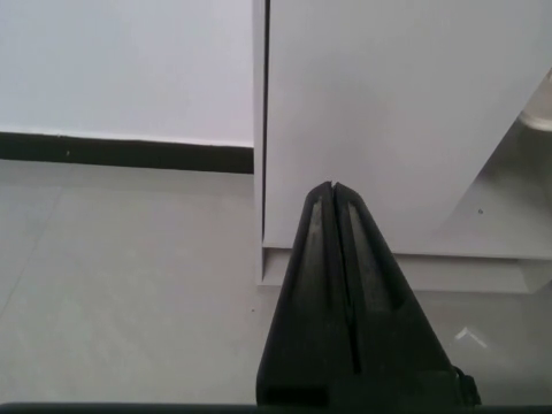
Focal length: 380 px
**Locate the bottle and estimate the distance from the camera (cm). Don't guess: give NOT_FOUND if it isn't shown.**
NOT_FOUND

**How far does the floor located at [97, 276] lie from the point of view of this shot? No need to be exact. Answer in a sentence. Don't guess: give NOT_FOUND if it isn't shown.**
I'd estimate 65 centimetres.

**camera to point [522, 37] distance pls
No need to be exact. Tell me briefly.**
Somewhere near 28 centimetres.

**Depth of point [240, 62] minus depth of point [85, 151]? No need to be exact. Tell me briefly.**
Just about -14 centimetres.

